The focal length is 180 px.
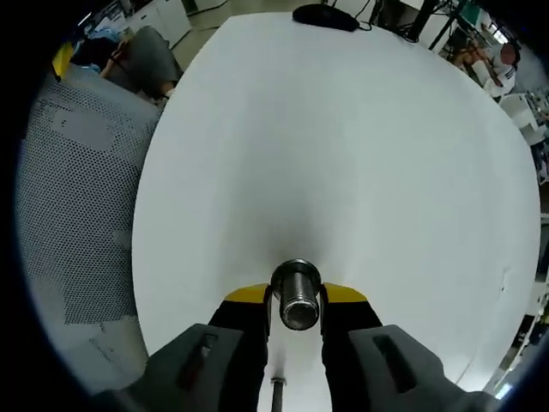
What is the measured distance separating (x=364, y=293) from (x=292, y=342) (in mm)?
81

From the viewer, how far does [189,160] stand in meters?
0.158

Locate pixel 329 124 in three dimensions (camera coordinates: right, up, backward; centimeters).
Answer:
(4.2, 7.9, -16.0)

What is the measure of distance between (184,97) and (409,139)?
10.74 inches

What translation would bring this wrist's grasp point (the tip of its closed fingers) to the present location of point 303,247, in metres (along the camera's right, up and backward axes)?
(0.003, 0.021, -0.018)

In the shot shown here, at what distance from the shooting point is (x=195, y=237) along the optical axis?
0.149m

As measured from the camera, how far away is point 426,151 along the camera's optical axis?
0.155 m

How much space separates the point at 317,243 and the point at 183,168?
0.146 metres

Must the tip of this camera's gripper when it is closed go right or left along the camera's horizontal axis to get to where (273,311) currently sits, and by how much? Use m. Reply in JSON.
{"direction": "left", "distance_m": 0.023}

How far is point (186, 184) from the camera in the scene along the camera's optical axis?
6.11 inches

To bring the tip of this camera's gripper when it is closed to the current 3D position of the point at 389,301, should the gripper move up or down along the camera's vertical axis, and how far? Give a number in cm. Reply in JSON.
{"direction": "down", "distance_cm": 3.7}

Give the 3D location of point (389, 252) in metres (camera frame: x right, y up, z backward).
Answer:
(0.094, -0.043, -0.143)

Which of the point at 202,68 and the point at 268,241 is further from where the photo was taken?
the point at 202,68

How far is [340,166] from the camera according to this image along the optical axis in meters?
0.154

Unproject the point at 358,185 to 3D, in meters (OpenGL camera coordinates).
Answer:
(0.064, 0.018, -0.151)

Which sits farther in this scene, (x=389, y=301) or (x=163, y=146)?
(x=163, y=146)

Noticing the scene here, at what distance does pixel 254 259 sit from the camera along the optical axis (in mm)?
145

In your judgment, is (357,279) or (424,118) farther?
(424,118)

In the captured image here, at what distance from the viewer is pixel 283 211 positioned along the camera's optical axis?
15.0 cm

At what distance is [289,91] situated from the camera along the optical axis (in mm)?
166

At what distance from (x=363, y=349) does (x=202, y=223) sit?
5.97 inches

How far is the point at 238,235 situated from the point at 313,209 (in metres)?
0.067

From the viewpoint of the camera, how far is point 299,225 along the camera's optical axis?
0.486 ft

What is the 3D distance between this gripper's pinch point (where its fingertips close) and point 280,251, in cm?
3.0

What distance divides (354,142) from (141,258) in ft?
0.835
